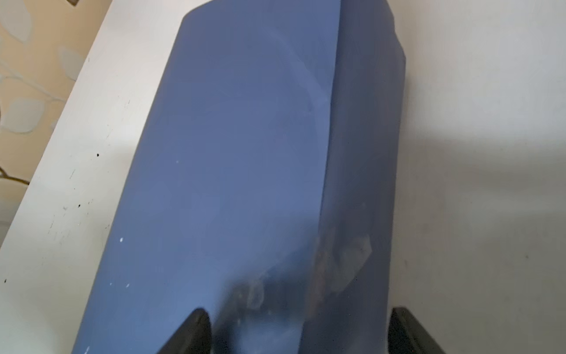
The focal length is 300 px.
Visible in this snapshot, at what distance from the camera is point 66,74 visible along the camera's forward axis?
565mm

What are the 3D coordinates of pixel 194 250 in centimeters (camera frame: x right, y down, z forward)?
(-3.5, 2.7, 12.3)

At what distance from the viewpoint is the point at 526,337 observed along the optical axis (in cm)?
11.3

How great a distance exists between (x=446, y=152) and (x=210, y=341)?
131 millimetres

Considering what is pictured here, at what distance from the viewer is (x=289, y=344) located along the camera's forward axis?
0.09 metres

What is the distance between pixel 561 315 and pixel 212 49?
0.19 m

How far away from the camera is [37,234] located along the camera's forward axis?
1.371ft

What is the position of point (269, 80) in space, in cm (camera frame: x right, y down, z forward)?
(-0.5, -4.0, 12.7)

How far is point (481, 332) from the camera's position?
0.12 m

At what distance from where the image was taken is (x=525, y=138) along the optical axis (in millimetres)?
127

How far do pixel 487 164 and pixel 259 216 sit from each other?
0.359ft

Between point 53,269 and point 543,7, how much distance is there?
19.23 inches

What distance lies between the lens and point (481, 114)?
0.14 metres

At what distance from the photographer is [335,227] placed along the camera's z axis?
10.0 centimetres

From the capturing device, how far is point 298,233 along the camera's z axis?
101mm

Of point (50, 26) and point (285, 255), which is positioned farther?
point (50, 26)

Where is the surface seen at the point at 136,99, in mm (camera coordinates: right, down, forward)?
(-182, -92, 373)

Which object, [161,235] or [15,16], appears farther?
[15,16]

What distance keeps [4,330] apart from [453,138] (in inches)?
20.60

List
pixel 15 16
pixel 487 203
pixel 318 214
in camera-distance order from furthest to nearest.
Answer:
pixel 15 16 > pixel 487 203 > pixel 318 214

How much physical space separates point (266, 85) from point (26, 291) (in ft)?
1.43

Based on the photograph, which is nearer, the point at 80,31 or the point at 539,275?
the point at 539,275

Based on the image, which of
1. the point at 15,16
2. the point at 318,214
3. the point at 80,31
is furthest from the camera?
the point at 80,31
